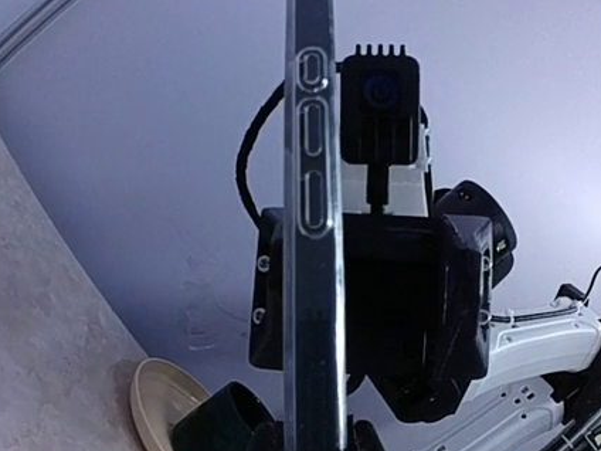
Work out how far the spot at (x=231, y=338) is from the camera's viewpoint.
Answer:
Roughly 672 mm.
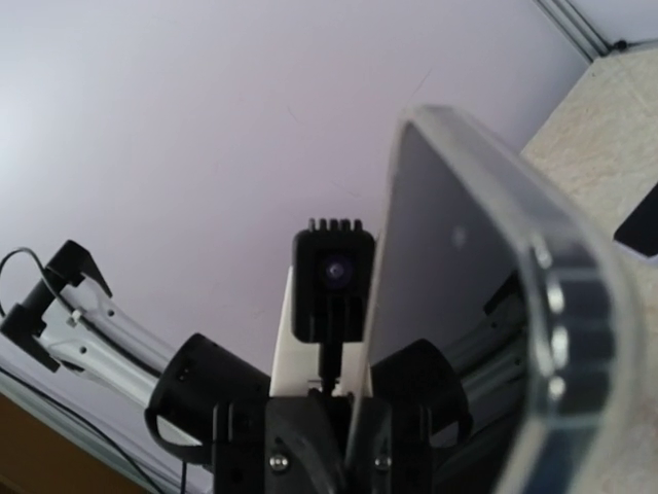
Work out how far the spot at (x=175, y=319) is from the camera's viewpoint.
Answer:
Roughly 781 mm.
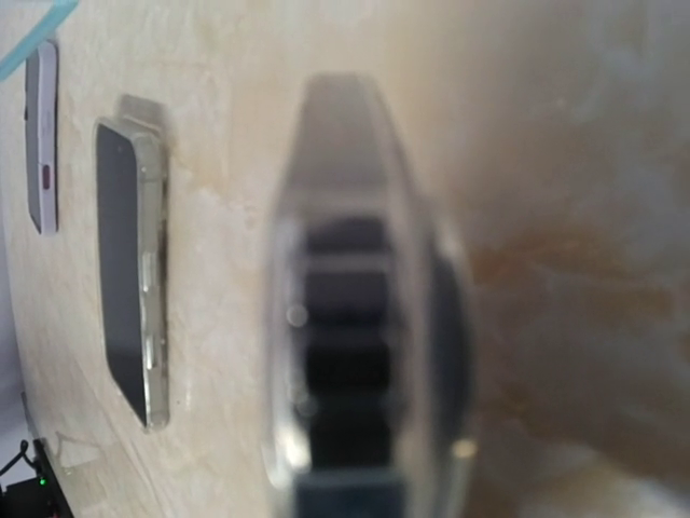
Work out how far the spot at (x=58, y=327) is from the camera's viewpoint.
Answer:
Roughly 465 mm.
